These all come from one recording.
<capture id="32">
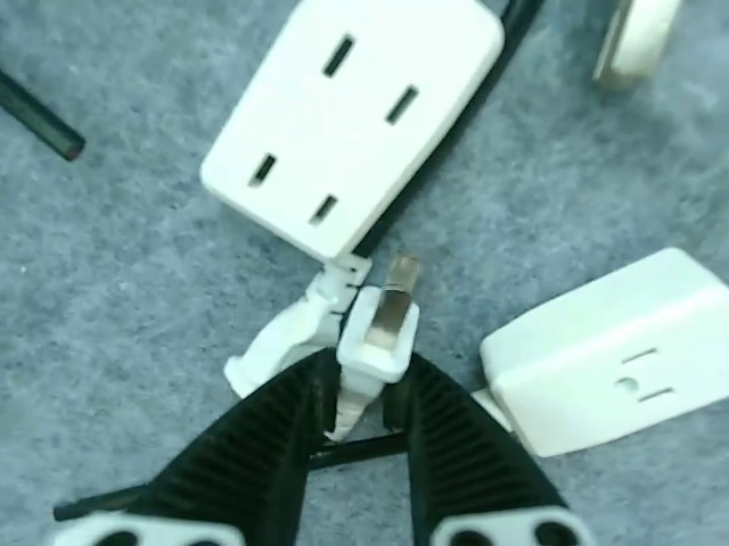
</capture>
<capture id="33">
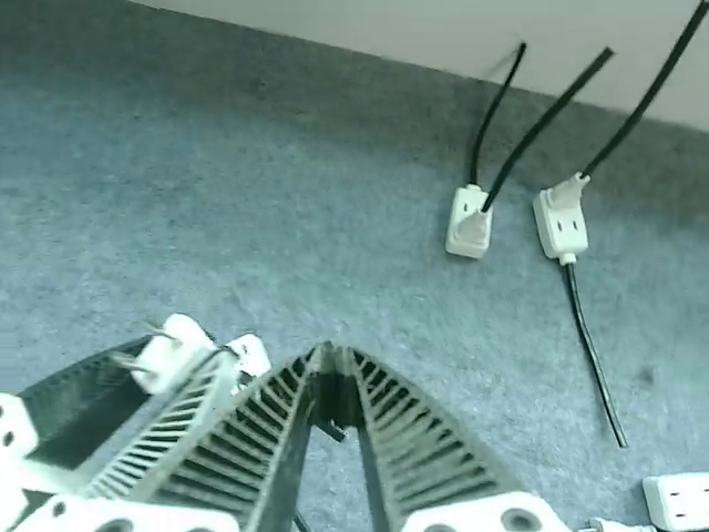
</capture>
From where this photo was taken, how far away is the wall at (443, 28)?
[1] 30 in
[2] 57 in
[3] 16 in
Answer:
[3] 16 in
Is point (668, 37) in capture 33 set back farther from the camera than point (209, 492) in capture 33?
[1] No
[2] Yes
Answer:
[2] Yes
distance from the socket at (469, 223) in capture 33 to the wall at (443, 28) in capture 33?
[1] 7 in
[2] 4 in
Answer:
[1] 7 in
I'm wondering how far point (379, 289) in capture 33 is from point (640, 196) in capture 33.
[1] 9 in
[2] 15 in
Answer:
[1] 9 in
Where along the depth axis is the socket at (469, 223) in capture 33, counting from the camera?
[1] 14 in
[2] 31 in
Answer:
[1] 14 in
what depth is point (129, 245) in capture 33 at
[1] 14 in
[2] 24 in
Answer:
[1] 14 in
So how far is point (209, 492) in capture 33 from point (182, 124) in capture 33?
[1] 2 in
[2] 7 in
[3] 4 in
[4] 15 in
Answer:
[4] 15 in
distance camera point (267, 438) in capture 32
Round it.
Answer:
4 in.
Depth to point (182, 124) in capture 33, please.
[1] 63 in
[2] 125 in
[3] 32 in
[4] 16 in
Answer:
[4] 16 in
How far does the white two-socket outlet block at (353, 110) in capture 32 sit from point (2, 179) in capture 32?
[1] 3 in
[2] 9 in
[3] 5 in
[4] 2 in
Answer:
[1] 3 in
